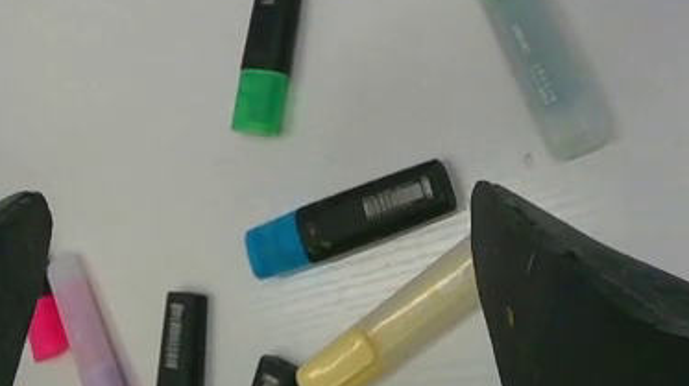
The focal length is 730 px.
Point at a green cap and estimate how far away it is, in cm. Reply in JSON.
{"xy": [261, 102], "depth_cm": 36.8}
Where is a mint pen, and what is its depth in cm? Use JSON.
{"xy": [564, 98], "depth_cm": 28.7}
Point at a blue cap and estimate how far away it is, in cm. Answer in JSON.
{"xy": [276, 253], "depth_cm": 34.7}
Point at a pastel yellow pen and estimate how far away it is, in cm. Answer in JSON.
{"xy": [436, 300], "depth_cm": 30.3}
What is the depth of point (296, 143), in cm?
36.9
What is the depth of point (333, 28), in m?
0.366
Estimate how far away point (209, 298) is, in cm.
38.5
